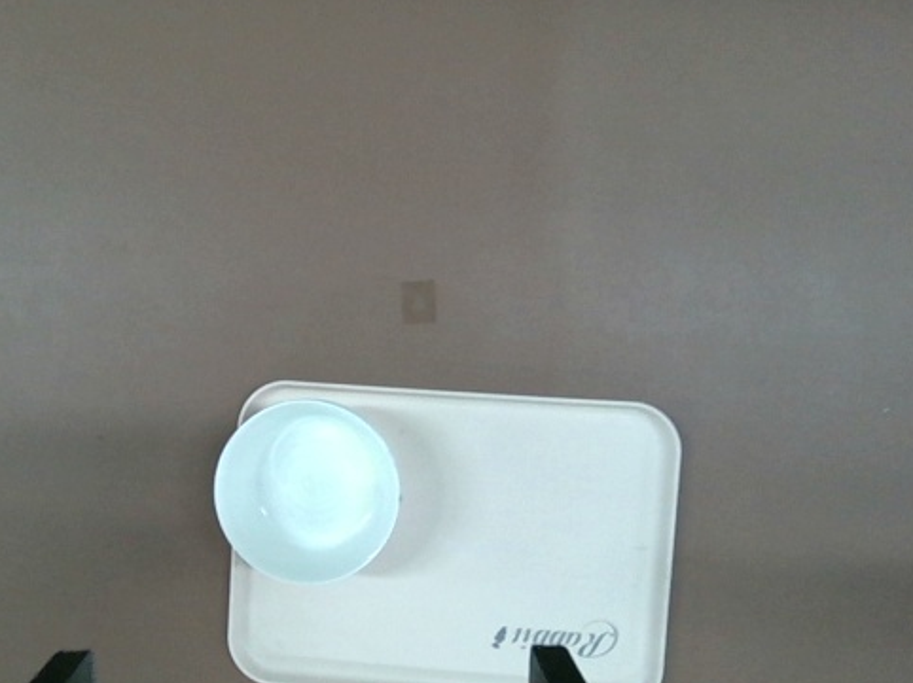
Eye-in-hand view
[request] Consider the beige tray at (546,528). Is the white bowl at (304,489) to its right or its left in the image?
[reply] Left.
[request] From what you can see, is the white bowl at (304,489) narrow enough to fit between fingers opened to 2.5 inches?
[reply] No.
